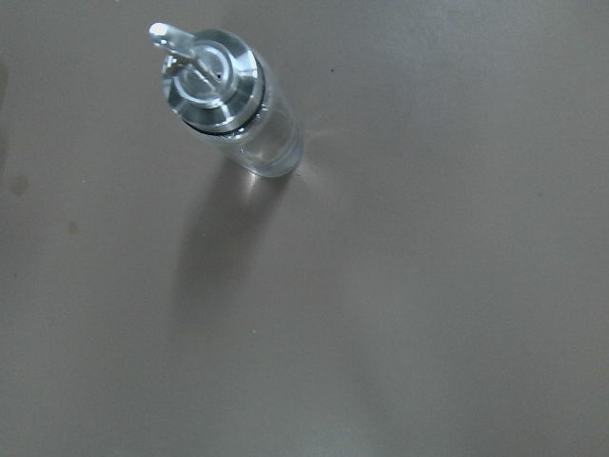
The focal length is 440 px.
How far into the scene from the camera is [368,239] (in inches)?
14.71

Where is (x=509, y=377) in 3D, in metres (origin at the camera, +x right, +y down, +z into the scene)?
(0.169, 0.125, 0.365)

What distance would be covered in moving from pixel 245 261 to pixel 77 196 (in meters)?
0.164

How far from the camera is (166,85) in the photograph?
0.221 metres

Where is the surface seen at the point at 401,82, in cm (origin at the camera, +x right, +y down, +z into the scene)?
(8.1, -12.2, 37.1)

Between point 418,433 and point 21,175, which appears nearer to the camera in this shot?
point 418,433

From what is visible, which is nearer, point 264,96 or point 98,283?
point 264,96

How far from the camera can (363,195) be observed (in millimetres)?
374

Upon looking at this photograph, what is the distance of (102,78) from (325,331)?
303 millimetres

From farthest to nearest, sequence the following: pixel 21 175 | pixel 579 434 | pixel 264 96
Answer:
pixel 21 175, pixel 579 434, pixel 264 96

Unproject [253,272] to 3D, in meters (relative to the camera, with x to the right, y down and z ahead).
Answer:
(-0.045, 0.040, 0.382)

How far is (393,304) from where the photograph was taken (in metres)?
0.372

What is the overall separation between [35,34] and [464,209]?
41.9 cm

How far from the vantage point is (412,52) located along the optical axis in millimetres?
371

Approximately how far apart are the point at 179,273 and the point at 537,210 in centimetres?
30.8

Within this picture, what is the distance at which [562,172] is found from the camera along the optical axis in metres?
0.361

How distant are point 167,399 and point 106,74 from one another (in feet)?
0.973

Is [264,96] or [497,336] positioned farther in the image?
[497,336]

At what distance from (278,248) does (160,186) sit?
11.9 centimetres

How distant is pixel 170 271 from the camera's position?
38.8 centimetres

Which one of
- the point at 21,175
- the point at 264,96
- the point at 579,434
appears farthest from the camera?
the point at 21,175

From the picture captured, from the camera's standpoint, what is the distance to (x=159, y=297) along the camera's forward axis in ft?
1.275

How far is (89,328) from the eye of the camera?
393 mm
